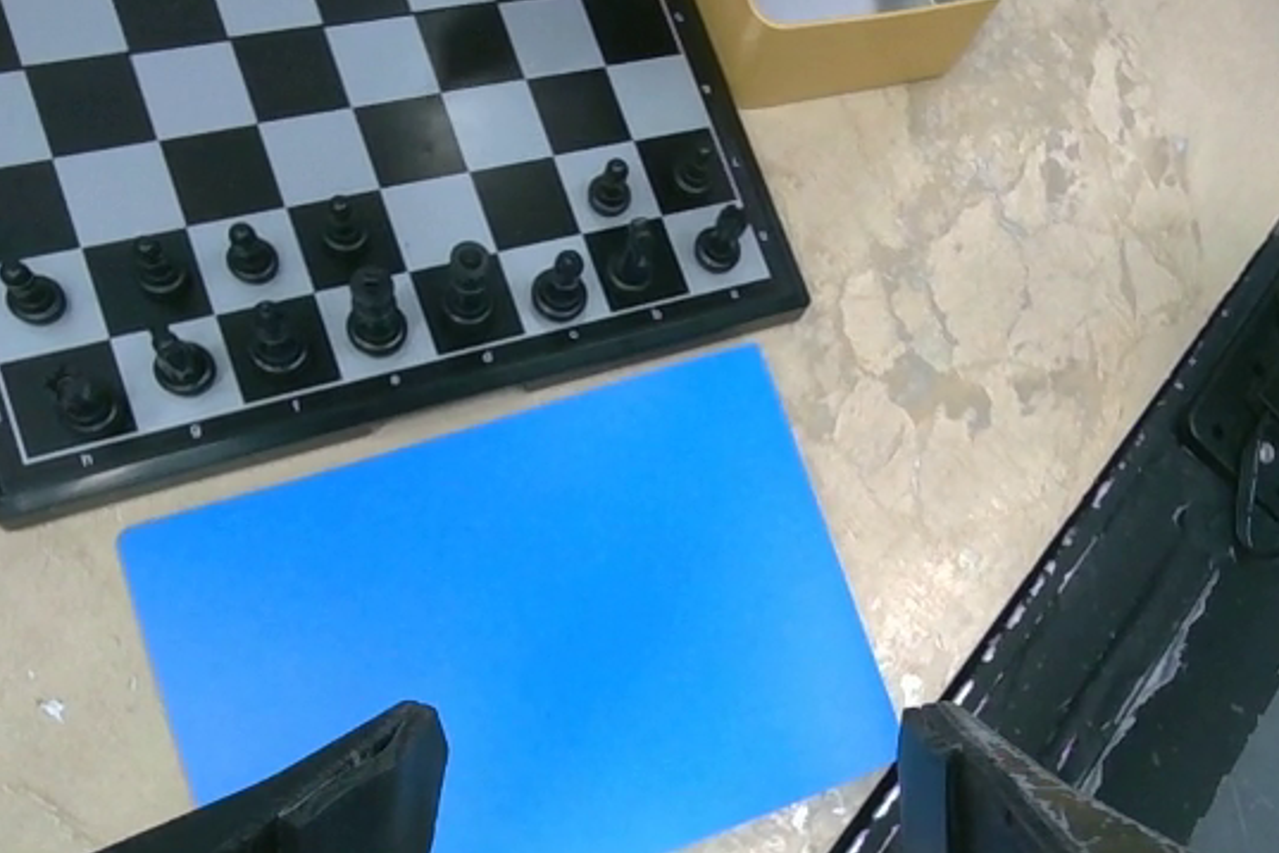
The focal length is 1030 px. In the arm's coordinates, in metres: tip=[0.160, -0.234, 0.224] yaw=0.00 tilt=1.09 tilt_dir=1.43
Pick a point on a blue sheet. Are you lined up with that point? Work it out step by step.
Blue sheet: pixel (556, 573)
Spot straight below the gripper: (552, 769)
Error right in the picture ≈ -0.002 m
Error up in the picture ≈ 0.066 m
Picture right, in the arm's axes = (cos(yaw), sin(yaw)) = (cos(0.00), sin(0.00)) = (1.000, 0.000)
Picture up, in the arm's axes = (-sin(yaw), cos(yaw)) = (0.000, 1.000)
Move = error right · picture right + error up · picture up = -0.002 · (1.000, 0.000) + 0.066 · (0.000, 1.000) = (-0.002, 0.066) m
Goal = tip + move = (0.160, -0.234) + (-0.002, 0.066) = (0.158, -0.168) m
Length of the move = √((-0.002)² + 0.066²) = 0.066 m
Lined up (within 0.02 m)? 0.066 ≥ 0.02, so no
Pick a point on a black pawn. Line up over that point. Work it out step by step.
Black pawn: pixel (36, 303)
Spot straight below the gripper: (552, 769)
Error right in the picture ≈ -0.163 m
Error up in the picture ≈ 0.135 m
Picture right, in the arm's axes = (cos(yaw), sin(yaw)) = (cos(0.00), sin(0.00)) = (1.000, 0.000)
Picture up, in the arm's axes = (-sin(yaw), cos(yaw)) = (0.000, 1.000)
Move = error right · picture right + error up · picture up = -0.163 · (1.000, 0.000) + 0.135 · (0.000, 1.000) = (-0.163, 0.135) m
Goal = tip + move = (0.160, -0.234) + (-0.163, 0.135) = (-0.003, -0.099) m
Length of the move = √((-0.163)² + 0.135²) = 0.212 m
Lined up before the move (within 0.02 m)? 0.212 ≥ 0.02, so no
